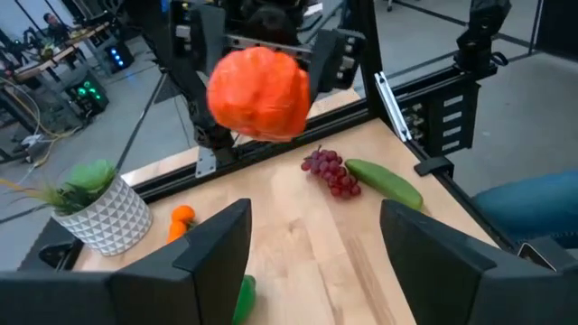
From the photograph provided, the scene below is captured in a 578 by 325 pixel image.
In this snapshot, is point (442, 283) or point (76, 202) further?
point (76, 202)

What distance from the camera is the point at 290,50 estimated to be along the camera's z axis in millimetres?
277

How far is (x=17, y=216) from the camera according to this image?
2740 mm

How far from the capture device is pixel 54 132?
404.8 centimetres

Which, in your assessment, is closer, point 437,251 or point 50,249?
point 437,251

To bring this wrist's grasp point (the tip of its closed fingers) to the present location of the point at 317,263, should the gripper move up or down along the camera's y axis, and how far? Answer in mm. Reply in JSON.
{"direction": "down", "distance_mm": 129}

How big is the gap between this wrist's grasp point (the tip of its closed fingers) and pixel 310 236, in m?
0.39

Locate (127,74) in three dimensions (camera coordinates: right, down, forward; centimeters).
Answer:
(-298.2, -165.9, 529.1)

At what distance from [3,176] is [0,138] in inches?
22.06

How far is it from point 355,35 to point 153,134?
10.942 ft

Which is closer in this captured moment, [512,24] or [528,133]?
[528,133]

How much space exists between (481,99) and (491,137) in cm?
41.0

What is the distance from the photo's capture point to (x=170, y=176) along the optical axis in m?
0.72

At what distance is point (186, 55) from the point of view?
0.924 feet

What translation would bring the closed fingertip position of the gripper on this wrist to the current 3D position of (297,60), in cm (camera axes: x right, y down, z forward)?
(-0.4, -12.0, 17.2)

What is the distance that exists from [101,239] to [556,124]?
2.09 metres

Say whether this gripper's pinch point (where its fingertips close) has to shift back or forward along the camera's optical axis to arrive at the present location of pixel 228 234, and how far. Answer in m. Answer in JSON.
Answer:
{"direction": "back", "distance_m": 0.031}

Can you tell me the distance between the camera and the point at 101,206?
1.748 feet

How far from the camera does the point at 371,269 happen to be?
408mm

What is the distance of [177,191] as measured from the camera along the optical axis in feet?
2.27

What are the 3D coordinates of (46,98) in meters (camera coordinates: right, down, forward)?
(-3.334, -0.906, 3.936)

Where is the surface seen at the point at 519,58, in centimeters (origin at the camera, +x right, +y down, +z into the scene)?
(168.1, -78.8, 212.5)

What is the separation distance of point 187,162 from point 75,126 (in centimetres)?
439.2

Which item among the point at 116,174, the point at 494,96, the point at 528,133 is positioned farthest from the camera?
the point at 494,96

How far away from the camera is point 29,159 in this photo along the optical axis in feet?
12.19

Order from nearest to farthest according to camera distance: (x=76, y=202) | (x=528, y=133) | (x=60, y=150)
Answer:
1. (x=76, y=202)
2. (x=528, y=133)
3. (x=60, y=150)

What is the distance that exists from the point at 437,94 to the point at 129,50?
599.7 cm
